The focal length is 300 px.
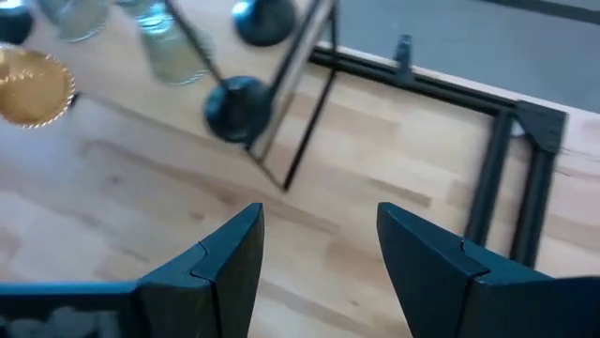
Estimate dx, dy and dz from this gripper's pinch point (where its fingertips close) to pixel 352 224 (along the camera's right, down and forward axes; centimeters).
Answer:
(5.9, 5.6, 29.1)

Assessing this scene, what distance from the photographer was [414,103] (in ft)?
1.436

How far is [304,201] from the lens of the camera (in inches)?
16.38

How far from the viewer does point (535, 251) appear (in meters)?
0.351

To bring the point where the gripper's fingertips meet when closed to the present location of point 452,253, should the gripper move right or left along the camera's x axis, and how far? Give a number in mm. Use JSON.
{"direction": "right", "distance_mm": 25}

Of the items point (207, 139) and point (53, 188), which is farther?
point (53, 188)

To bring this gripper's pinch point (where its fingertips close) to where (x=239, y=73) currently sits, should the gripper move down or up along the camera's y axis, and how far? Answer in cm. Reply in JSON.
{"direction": "up", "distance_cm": 11.4}

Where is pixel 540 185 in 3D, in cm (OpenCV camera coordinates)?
(29.7, 2.1, 37.0)

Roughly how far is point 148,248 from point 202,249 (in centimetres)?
40.9

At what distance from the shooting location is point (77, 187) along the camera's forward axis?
0.462 metres

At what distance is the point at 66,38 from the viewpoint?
347 mm

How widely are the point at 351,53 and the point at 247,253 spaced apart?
1.448 ft

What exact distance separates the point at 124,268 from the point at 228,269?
0.436 meters

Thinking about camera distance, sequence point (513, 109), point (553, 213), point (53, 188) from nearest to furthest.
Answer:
1. point (553, 213)
2. point (513, 109)
3. point (53, 188)

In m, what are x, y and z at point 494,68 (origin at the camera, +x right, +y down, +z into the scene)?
(0.879, -0.449, 1.355)

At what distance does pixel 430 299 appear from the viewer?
0.245ft

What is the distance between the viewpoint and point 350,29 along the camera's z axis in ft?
4.934

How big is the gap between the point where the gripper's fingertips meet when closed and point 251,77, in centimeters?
22.7

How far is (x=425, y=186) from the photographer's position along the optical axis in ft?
1.324

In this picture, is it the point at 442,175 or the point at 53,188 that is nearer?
the point at 442,175

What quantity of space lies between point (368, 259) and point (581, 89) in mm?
1495

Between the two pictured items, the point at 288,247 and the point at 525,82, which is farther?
the point at 525,82

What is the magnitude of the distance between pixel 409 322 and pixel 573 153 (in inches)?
17.26

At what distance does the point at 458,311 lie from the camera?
0.211 ft

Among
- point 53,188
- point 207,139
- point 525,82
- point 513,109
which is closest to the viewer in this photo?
point 207,139

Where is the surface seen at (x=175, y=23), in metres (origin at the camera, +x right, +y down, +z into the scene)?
(-0.117, -0.138, 0.289)

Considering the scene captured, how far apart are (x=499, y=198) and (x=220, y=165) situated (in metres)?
0.376
